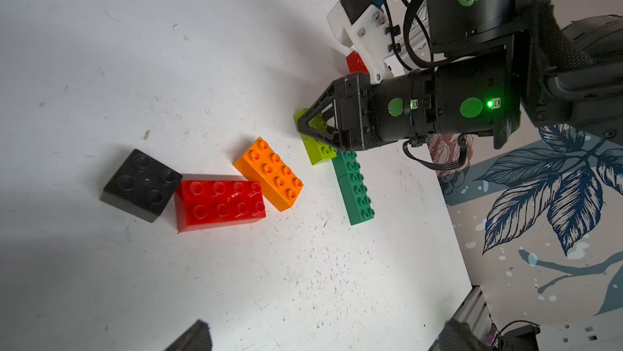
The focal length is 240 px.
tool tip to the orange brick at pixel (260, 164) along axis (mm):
147
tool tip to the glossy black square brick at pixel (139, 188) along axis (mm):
72
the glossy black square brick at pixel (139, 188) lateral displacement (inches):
4.5 left
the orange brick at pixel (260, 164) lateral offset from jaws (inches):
2.3 left
